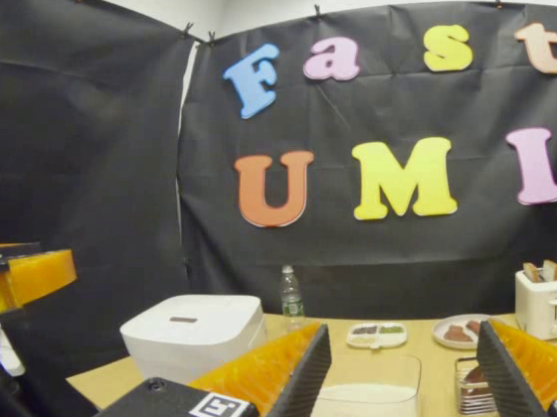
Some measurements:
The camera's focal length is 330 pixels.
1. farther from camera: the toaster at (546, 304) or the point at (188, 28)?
the point at (188, 28)
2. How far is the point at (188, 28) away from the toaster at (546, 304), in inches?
72.1 inches
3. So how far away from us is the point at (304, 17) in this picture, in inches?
48.4 inches
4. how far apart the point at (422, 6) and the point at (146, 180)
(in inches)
56.2 inches
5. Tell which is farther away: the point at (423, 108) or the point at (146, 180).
the point at (146, 180)
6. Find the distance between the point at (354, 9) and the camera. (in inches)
45.1 inches
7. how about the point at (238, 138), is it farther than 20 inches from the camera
yep
